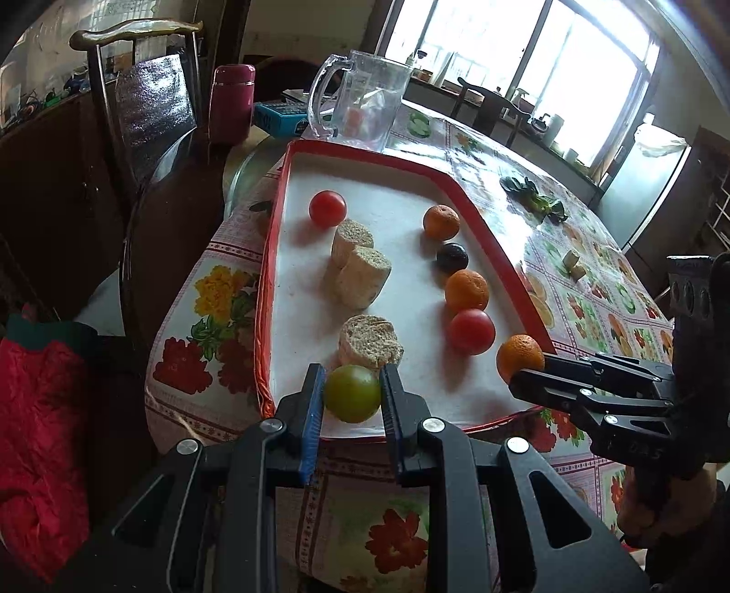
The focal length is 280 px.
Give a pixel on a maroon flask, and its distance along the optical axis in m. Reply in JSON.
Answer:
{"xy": [232, 103], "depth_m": 0.320}

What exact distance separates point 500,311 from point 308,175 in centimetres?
23.3

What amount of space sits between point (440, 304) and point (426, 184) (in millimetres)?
192

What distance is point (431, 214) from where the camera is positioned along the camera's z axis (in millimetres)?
251

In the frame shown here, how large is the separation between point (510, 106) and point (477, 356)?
1665 millimetres

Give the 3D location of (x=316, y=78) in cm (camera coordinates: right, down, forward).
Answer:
(-3.8, -24.2, 23.7)

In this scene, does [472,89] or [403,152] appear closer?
[403,152]

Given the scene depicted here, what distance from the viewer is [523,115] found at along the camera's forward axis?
114.1 cm

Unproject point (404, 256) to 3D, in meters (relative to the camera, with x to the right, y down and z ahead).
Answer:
(0.046, -0.037, 0.237)

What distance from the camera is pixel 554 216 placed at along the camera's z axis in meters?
0.46

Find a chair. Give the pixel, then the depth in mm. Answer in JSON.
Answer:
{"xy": [146, 105], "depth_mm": 354}

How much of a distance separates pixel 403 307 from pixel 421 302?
1.8 centimetres

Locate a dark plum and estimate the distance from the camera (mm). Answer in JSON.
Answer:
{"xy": [452, 258], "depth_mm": 228}

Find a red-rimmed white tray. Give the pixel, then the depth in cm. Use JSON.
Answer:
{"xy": [410, 189], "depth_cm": 31.8}

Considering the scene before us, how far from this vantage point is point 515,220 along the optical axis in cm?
38.1

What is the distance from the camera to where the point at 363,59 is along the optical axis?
23.4cm

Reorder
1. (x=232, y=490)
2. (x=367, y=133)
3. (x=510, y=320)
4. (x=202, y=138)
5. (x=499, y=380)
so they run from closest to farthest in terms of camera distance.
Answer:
1. (x=232, y=490)
2. (x=499, y=380)
3. (x=510, y=320)
4. (x=367, y=133)
5. (x=202, y=138)

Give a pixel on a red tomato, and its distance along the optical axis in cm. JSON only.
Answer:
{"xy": [471, 331], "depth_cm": 16.9}

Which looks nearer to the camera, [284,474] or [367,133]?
[284,474]

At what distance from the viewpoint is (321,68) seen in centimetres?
22.9

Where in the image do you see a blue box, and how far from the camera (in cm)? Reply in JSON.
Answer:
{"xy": [278, 117], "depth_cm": 32.5}

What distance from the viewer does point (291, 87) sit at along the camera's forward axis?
52.03 inches

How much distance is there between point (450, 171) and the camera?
417mm
